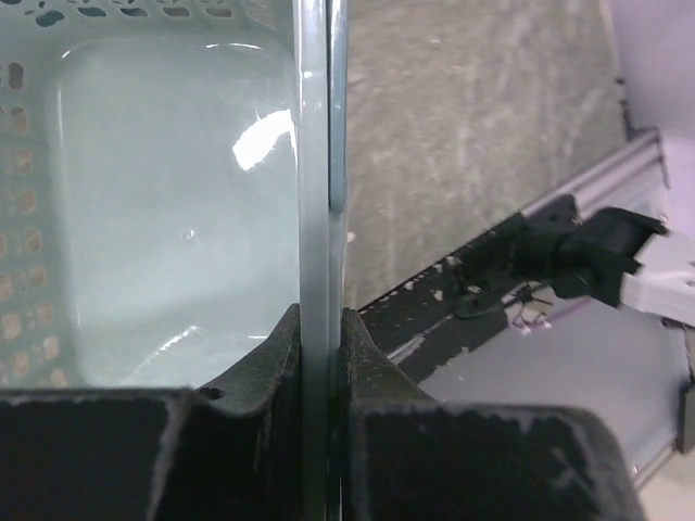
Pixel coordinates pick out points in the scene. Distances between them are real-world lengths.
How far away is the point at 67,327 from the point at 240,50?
19.0 centimetres

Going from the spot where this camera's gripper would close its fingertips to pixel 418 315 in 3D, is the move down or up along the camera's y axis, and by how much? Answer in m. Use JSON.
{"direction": "down", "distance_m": 0.038}

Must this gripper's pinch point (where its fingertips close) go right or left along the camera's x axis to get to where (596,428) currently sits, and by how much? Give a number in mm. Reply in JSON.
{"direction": "right", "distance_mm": 18}

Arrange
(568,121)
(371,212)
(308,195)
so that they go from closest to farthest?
(308,195) < (371,212) < (568,121)

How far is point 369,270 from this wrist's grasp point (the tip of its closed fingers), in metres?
0.288

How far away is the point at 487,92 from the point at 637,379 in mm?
528

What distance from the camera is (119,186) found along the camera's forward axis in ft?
0.803

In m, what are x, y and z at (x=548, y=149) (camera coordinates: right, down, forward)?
(0.247, -0.139, 0.516)

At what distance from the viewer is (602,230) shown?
0.398 meters

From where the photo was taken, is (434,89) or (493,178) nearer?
(434,89)

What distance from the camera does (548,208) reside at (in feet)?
1.713

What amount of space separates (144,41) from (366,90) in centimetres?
22.2

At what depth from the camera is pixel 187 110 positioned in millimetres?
240

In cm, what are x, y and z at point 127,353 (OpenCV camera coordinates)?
(-13.4, 5.5, 25.9)

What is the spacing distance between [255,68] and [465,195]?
298 mm

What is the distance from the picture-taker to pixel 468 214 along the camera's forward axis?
1.572 feet

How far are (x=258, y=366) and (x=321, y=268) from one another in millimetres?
30

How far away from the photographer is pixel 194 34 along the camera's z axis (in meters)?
0.230

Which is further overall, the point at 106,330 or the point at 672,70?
the point at 672,70

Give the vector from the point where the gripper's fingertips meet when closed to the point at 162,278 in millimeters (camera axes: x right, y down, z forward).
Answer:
(-111, -10, 104)

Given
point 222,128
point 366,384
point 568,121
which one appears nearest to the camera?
point 366,384

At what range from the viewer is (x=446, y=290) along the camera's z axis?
47.8 cm

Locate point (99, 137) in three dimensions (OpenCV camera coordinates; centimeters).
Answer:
(-14.0, -7.2, 23.9)

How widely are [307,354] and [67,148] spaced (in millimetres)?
219

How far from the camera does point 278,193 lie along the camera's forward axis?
252 millimetres

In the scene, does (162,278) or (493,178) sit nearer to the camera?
(162,278)

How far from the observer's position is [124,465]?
31 mm
